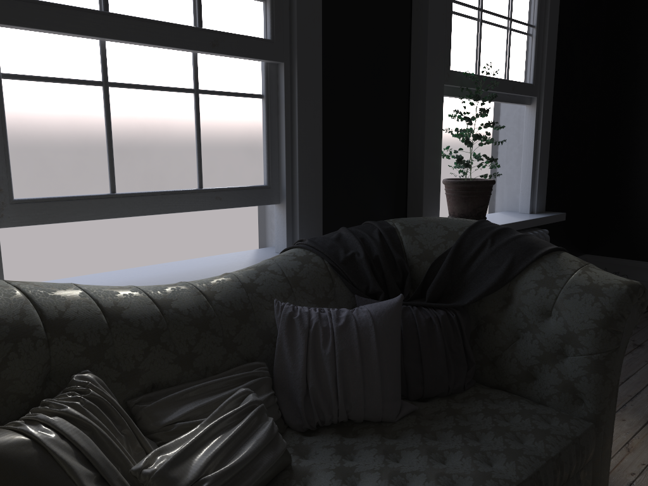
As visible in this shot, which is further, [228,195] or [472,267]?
[228,195]

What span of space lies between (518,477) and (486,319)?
82cm

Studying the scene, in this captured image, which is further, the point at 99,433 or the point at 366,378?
the point at 366,378

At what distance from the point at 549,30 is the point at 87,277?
414cm

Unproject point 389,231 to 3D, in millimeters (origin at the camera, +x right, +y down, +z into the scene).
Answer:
(309, -105, 2648)

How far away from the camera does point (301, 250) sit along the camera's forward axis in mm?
2533

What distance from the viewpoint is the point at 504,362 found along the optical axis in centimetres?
246

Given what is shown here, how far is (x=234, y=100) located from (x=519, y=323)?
169 cm

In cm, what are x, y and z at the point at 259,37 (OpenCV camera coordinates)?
(-31, -105, 273)

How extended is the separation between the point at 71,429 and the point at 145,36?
163cm

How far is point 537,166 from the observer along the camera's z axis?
16.0 ft

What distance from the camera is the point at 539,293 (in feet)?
7.75

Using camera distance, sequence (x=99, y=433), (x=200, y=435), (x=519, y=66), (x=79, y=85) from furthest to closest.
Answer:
(x=519, y=66), (x=79, y=85), (x=200, y=435), (x=99, y=433)

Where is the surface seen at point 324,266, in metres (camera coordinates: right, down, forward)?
(0.00, 0.06, 2.47)

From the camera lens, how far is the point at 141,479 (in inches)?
55.5

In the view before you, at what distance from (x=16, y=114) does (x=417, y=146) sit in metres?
2.42

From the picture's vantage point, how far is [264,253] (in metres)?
3.06

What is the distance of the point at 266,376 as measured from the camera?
206 centimetres

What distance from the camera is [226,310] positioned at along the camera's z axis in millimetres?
2138

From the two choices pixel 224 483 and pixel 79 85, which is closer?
pixel 224 483

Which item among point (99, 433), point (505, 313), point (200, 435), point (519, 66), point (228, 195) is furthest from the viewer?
point (519, 66)

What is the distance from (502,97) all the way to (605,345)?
2791 millimetres

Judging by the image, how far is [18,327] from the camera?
1560 mm
